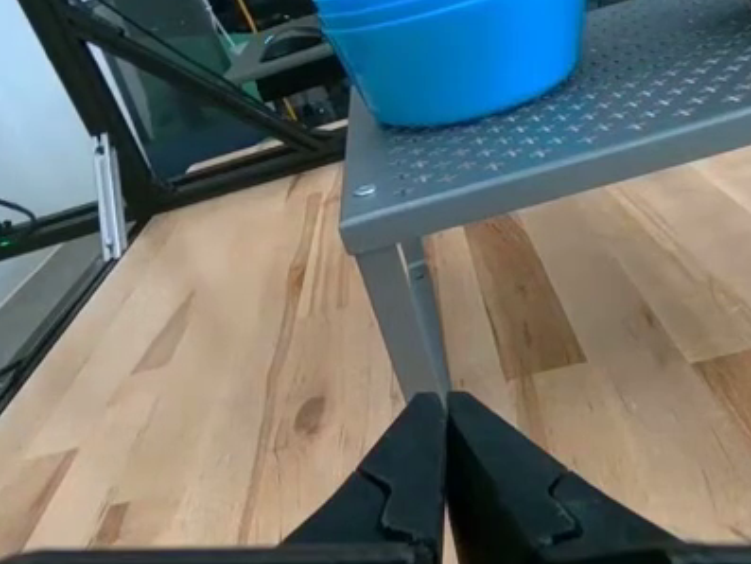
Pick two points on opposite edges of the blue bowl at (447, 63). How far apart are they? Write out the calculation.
True size ≈ 9.6 cm
Edges: (352, 82), (582, 27)
Size in pixels = √((582 − 352)² + (82 − 27)²) = 236 px
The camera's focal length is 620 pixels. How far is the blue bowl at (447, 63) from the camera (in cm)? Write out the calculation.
Depth = focal length × true size ÷ size in pixels = 620 × 9.6 ÷ 236 = 25.2 cm
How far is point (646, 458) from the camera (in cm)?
26.0
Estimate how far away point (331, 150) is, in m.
0.740
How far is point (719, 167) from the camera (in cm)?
45.6
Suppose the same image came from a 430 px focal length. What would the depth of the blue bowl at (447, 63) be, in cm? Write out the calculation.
Depth = focal length × true size ÷ size in pixels = 430 × 9.6 ÷ 236 = 17.5 cm
